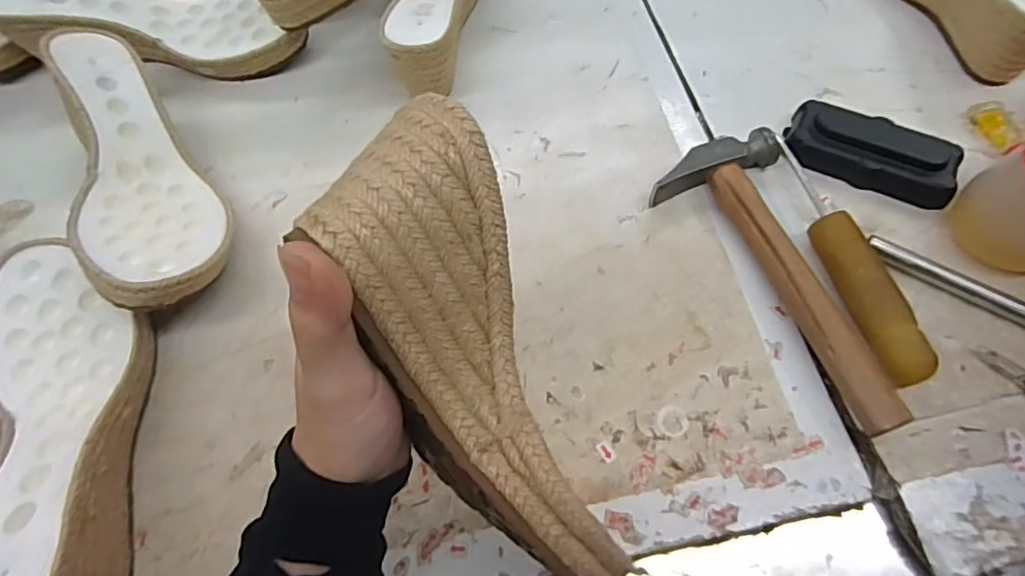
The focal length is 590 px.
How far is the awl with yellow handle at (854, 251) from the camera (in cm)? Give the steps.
Opposite edges: (777, 137), (925, 382)
Actual size ≈ 17.5 cm
Size in the image = √((925 − 777)² + (382 − 137)²) = 286 px
Distance = focal length × actual size / size in the image = 590 × 17.5 / 286 = 36.1 cm
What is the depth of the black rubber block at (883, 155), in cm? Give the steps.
Opposite edges: (784, 129), (957, 184)
Actual size ≈ 12.5 cm
Size in the image = √((957 − 784)² + (184 − 129)²) = 182 px
Distance = focal length × actual size / size in the image = 590 × 12.5 / 182 = 40.5 cm
